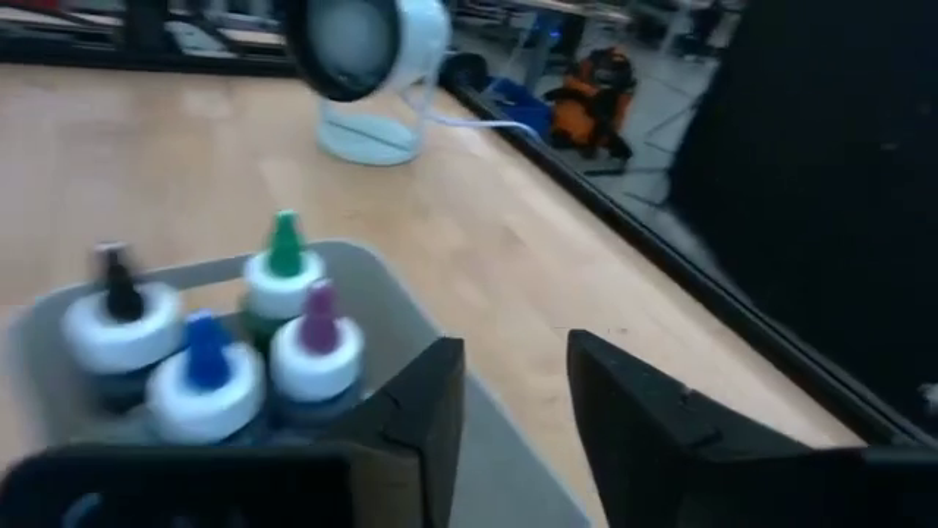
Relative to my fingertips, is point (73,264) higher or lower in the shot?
higher
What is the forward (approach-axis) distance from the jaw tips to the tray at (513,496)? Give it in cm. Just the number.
3.5
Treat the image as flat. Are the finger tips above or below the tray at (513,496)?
above
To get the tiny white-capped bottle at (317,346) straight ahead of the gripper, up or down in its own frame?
down
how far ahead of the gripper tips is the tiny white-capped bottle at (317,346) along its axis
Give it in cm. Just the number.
3.9
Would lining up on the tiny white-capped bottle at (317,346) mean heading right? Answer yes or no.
no
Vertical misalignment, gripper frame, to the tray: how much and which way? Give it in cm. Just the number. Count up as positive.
-8.1
